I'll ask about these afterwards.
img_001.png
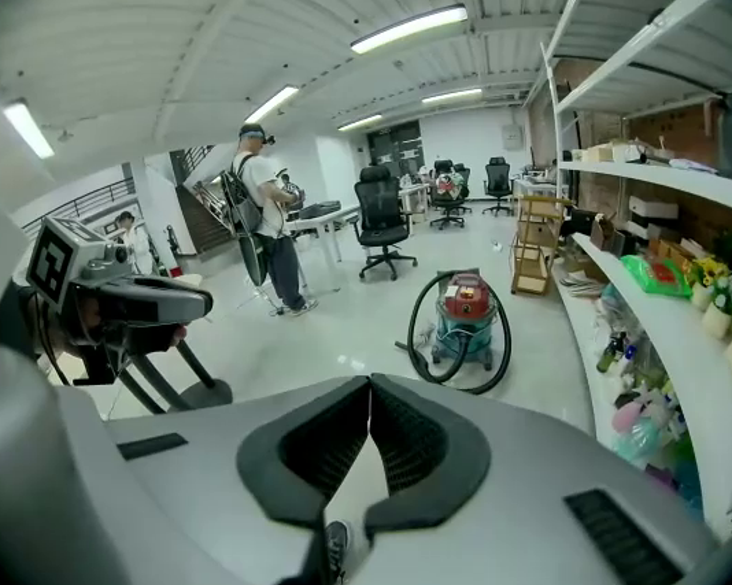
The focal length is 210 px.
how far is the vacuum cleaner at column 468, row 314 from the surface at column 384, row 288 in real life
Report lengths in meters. 1.17 m
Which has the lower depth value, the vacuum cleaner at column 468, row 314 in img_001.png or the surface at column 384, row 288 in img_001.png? The vacuum cleaner at column 468, row 314 in img_001.png
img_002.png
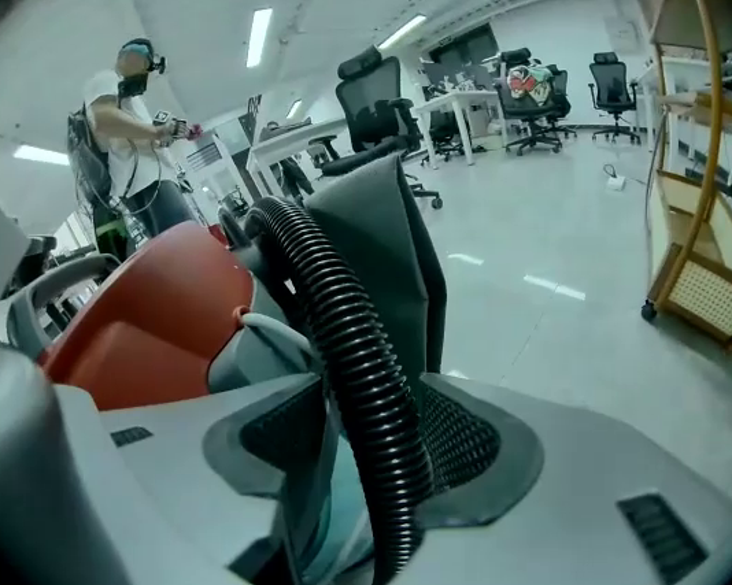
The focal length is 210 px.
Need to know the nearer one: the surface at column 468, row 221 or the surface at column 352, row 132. The surface at column 468, row 221
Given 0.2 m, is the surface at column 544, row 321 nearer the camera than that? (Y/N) N
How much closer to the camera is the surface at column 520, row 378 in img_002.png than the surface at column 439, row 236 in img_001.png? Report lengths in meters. 2.76 m
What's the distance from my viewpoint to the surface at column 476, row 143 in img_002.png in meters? 2.26 m
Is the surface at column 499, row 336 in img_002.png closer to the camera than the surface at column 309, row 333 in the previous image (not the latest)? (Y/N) Y
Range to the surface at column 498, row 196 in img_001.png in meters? 3.60 m
